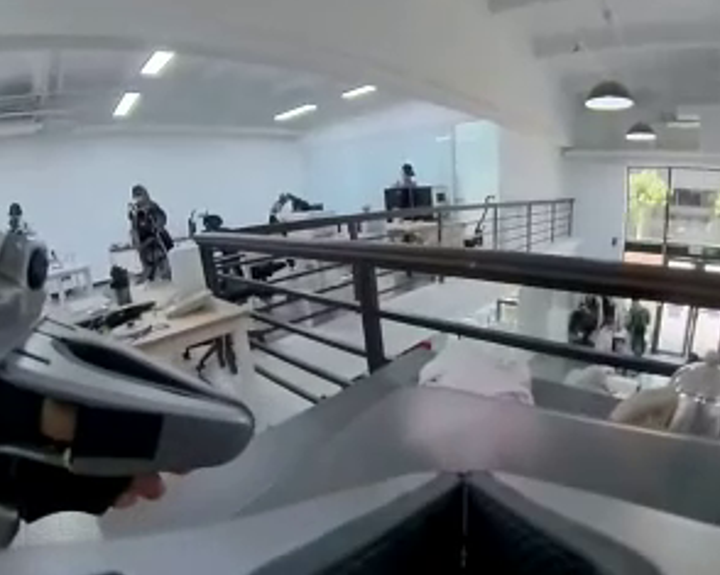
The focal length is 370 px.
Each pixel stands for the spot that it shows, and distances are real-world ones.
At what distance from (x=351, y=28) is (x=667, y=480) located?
3.38 m

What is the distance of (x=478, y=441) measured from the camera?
1.013 feet

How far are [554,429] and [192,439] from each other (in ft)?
0.89

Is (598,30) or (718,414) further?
(598,30)

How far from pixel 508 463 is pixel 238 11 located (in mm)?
2858

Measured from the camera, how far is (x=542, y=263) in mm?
782

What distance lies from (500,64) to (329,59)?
2702 millimetres

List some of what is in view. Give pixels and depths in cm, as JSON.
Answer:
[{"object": "metal vessel", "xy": [708, 387], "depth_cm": 32.4}]

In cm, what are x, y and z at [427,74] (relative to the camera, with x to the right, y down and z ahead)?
(56.8, -211.1, 331.7)

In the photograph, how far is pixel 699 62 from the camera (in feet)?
10.56

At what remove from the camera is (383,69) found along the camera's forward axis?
2.98 metres

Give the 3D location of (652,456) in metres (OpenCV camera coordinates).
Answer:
(0.227, 0.143, 0.220)

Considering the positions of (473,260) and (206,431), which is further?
(473,260)

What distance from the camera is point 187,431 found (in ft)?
0.53

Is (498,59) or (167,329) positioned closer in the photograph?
(167,329)

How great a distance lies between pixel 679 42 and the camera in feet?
9.66

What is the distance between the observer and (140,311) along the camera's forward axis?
5.326ft

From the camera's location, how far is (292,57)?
253.2cm
